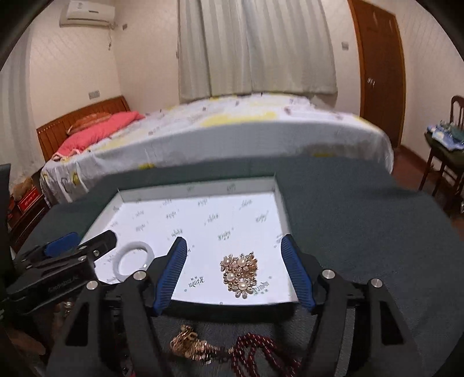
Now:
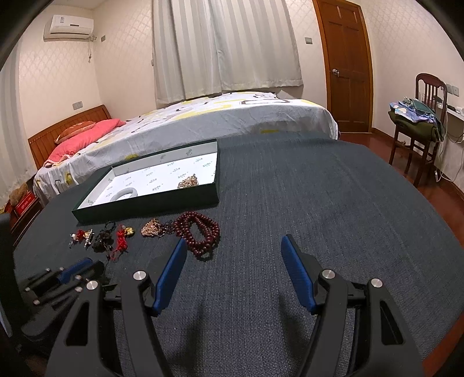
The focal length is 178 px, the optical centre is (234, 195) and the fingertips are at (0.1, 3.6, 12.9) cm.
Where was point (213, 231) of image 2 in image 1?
[293, 369]
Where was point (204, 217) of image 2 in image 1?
[280, 349]
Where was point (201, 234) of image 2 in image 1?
[273, 369]
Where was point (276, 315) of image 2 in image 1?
out of view
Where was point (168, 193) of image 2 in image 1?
[217, 307]
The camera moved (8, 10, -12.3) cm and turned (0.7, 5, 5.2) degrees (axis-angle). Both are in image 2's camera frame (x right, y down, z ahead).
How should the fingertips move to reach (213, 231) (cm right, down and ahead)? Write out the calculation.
Same point in image 1: (293, 369)
Lens distortion: too large to triangulate
Depth by eye ≈ 21.0 cm
Right of the camera ≈ -2.5 cm
Down from the camera ≈ 4.4 cm
Offset = (right, down, depth) - fingertips = (-2.5, 4.4, 21.0) - (0.1, 3.6, 12.9) = (-2.6, 0.8, 8.1) cm
Between the fingers? no
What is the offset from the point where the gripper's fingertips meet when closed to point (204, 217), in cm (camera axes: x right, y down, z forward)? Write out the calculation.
Same point in image 1: (280, 349)
Lens distortion: too large to triangulate
Depth by eye ≈ 22.9 cm
Right of the camera = (x - centre x) · depth / focal length = (204 - 234) · 22.9 / 178 = -3.9 cm
Down from the camera = (y - centre y) · depth / focal length = (217 - 195) · 22.9 / 178 = 2.8 cm
Offset = (right, down, depth) - fingertips = (-3.9, 2.8, 22.9) - (0.1, 3.6, 12.9) = (-4.0, -0.8, 10.0) cm
Between the fingers? no
